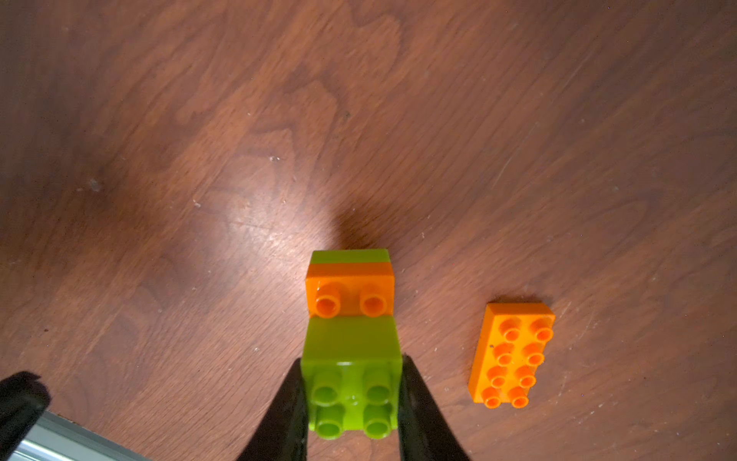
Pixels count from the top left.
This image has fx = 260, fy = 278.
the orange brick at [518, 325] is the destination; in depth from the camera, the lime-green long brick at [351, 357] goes farther
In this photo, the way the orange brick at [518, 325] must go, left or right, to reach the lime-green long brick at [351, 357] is left.
